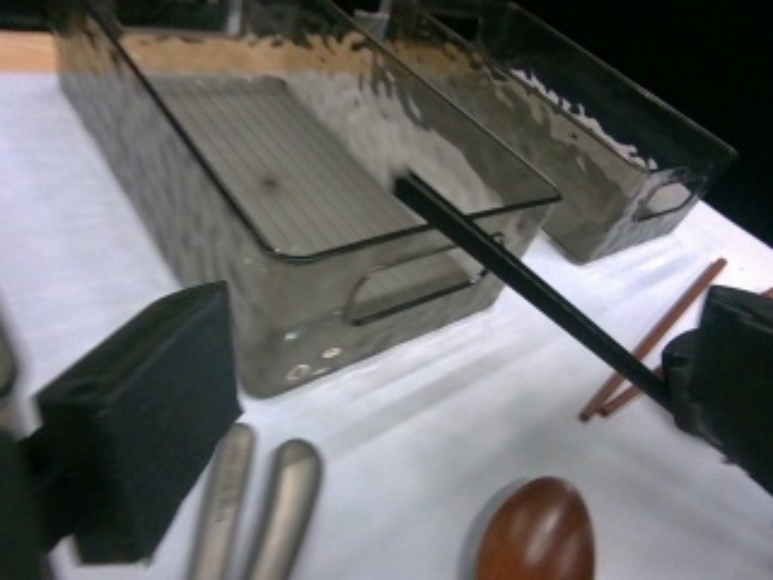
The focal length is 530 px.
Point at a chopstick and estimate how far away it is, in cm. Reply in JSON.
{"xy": [607, 387], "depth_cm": 27.8}
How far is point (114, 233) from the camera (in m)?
0.245
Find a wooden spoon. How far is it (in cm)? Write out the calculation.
Location: (539, 535)
Opposite edges: (489, 528), (590, 528)
Size in pixels = 590 − 489 = 101 px
Actual size ≈ 3.7 cm
Distance from the camera = focal length × actual size / size in pixels = 530 × 3.7 / 101 = 19.4 cm
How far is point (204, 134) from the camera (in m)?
0.321
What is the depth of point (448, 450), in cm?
21.9
